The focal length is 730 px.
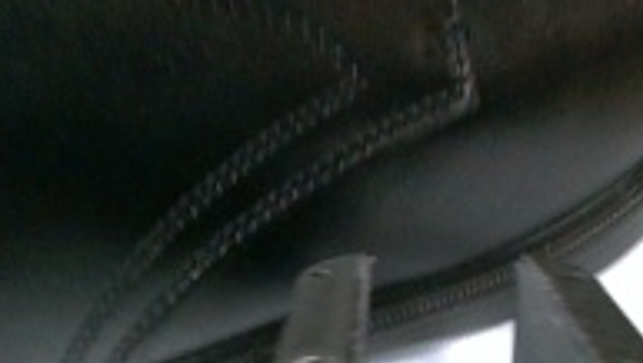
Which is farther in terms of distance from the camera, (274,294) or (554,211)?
(554,211)

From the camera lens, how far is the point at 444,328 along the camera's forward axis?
5.44 inches

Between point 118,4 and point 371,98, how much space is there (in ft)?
0.12

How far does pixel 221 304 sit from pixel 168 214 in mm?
15

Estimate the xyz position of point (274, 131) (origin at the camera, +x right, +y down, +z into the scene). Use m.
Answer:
(-0.006, -0.007, 0.105)

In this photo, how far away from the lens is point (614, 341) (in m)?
0.07

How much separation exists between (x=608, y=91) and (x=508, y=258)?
0.118 ft

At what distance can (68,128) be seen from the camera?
9.2 cm

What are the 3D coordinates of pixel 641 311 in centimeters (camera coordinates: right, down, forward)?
(6.5, 2.6, 14.1)

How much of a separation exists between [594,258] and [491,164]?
3.8 centimetres

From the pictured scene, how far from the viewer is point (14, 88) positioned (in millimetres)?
88

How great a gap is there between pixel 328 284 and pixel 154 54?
0.119 feet

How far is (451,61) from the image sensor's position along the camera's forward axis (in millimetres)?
116

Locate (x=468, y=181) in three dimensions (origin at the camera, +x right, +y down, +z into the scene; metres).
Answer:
(0.025, 0.000, 0.123)

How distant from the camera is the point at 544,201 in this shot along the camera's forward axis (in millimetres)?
133

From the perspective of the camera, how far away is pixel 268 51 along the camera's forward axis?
4.02 inches

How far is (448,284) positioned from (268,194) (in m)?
0.04

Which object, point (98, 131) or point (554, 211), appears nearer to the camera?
point (98, 131)

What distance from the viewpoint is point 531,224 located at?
5.22 inches

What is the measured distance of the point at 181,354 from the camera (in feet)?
0.30

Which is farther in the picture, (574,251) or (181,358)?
(574,251)
